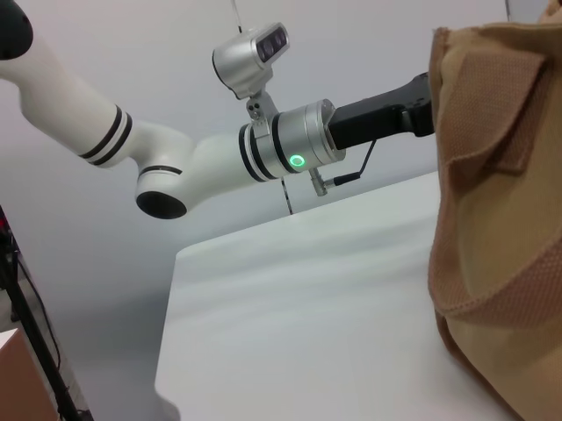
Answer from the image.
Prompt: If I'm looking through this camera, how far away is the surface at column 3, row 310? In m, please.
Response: Approximately 2.020 meters.

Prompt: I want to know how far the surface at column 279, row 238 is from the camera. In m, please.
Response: Its depth is about 0.744 meters.

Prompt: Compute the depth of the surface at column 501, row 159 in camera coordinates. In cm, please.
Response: Depth: 31.8 centimeters.

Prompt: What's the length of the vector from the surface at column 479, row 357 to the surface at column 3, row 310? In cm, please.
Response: ~207.1 centimeters

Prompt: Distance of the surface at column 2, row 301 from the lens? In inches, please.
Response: About 79.9 inches.

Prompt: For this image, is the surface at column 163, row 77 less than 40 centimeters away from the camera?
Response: No.

